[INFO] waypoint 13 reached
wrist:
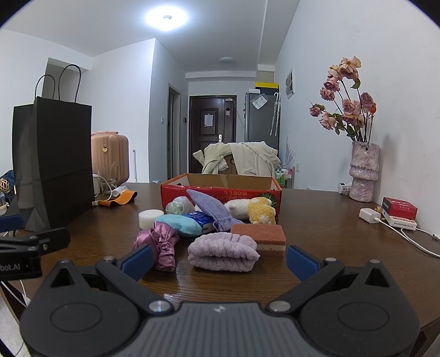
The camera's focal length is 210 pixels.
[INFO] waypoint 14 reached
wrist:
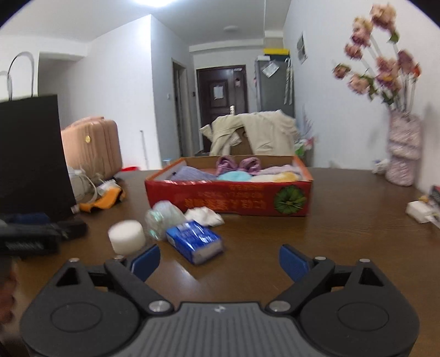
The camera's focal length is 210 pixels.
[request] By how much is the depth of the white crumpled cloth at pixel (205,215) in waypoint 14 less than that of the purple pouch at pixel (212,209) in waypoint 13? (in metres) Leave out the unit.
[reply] 0.068
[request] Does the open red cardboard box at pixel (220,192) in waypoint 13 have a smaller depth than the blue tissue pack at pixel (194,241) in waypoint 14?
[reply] No.
